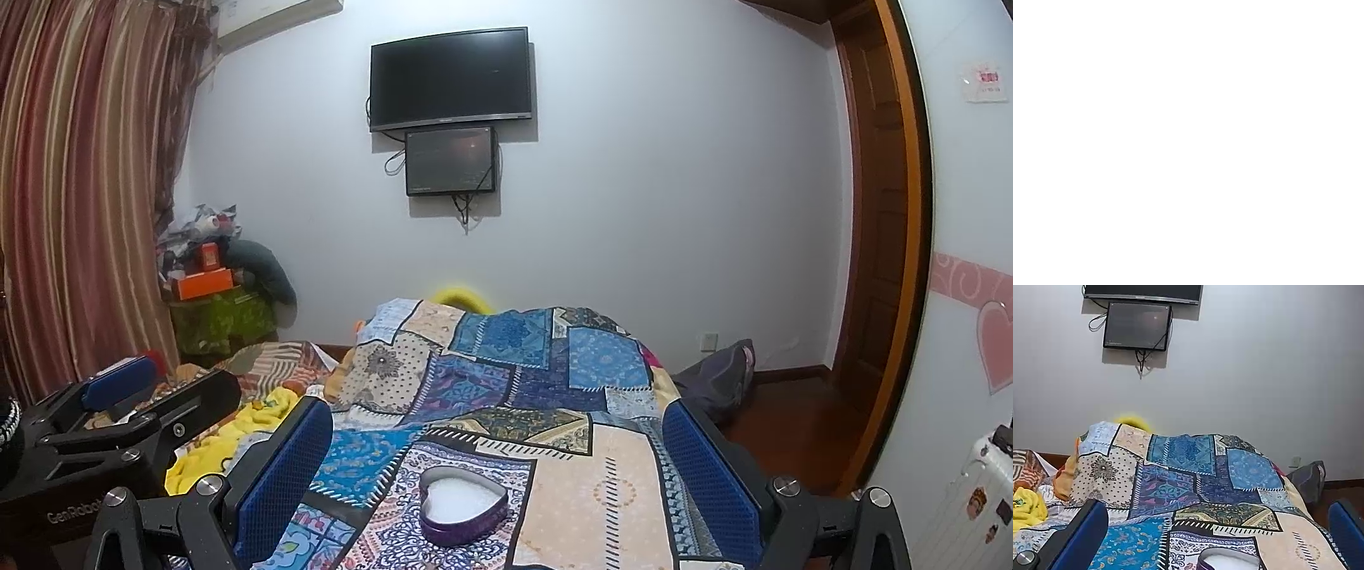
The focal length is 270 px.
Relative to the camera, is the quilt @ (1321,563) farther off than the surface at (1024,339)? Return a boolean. False
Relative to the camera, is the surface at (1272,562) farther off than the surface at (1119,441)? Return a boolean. False
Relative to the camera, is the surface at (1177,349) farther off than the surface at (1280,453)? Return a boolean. False
